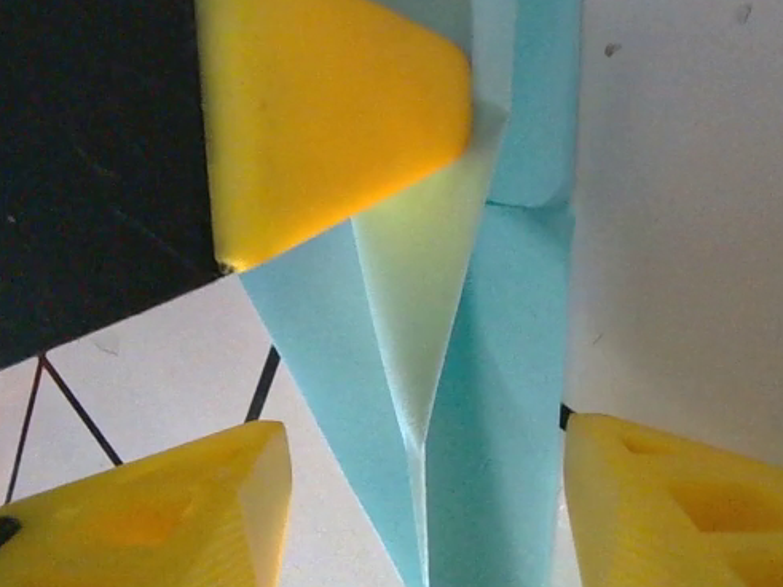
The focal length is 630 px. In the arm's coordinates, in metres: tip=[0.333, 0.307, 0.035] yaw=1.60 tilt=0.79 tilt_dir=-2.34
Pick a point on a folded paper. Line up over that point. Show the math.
Folded paper: pixel (514, 358)
Going straight down, the gripper lands at: (486, 423)
Error right in the picture: about 0.005 m
Error up in the picture: about 0.011 m
Picture right, in the arm's axes = (cos(yaw), sin(yaw)) = (cos(1.60), sin(1.60)) = (-0.029, 1.000)
Picture up, in the arm's axes = (-sin(yaw), cos(yaw)) = (-1.000, -0.029)
Move = error right * picture right + error up * picture up = 0.005 * (-0.029, 1.000) + 0.011 * (-1.000, -0.029) = (-0.011, 0.005) m
Goal = tip + move = (0.333, 0.307) + (-0.011, 0.005) = (0.322, 0.312) m
Length of the move = sqrt((-0.011)^2 + 0.005^2) = 0.012 m
Lined up before moving (within 0.02 m)? 0.012 < 0.02, so yes
